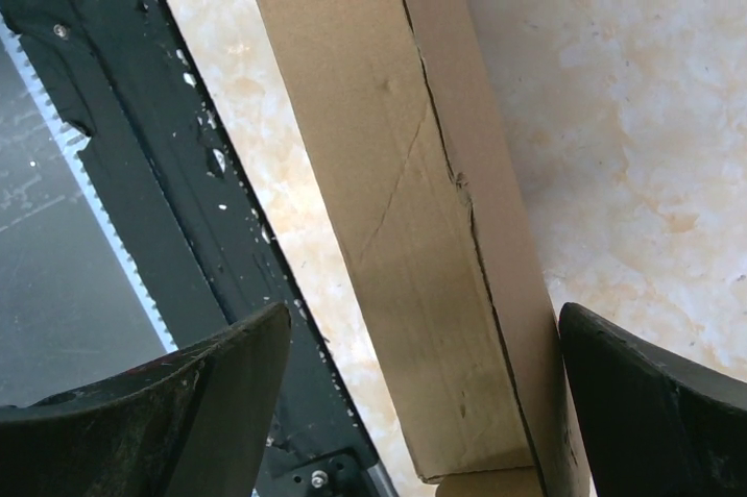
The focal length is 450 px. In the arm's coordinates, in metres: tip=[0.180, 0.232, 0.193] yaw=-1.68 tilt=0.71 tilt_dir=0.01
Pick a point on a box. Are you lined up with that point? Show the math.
Box: pixel (379, 57)
Going straight down, the gripper lands at: (424, 315)
Offset right in the picture ~ -0.013 m
Offset up in the picture ~ 0.079 m
Picture right, in the arm's axes = (cos(yaw), sin(yaw)) = (cos(-1.68), sin(-1.68)) = (-0.109, -0.994)
Picture up, in the arm's axes = (-sin(yaw), cos(yaw)) = (0.994, -0.109)
Move = offset right * picture right + offset up * picture up = -0.013 * (-0.109, -0.994) + 0.079 * (0.994, -0.109) = (0.080, 0.004) m
New position = tip + move = (0.180, 0.232) + (0.080, 0.004) = (0.260, 0.236) m
Distance to move = sqrt(0.080**2 + 0.004**2) = 0.080 m
Lined up (within 0.02 m)? 0.080 >= 0.02, so no
